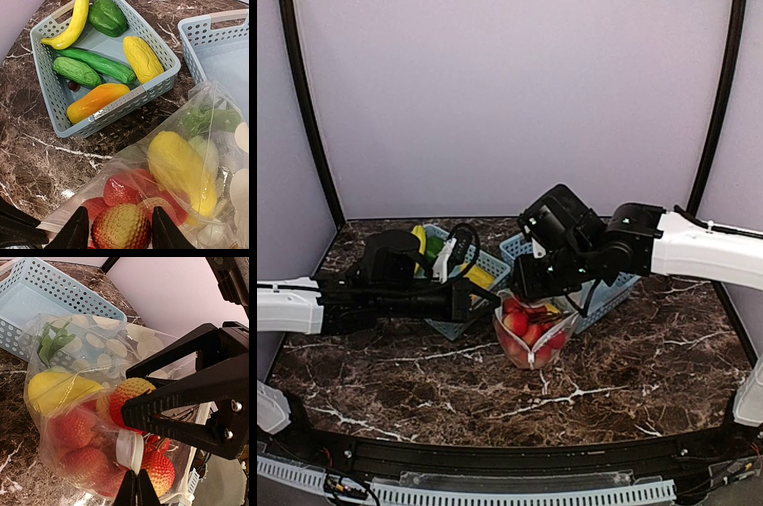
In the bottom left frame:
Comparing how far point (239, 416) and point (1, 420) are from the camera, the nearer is point (239, 416).
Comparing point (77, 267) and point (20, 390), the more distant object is point (77, 267).
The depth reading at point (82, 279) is 52.6 centimeters.
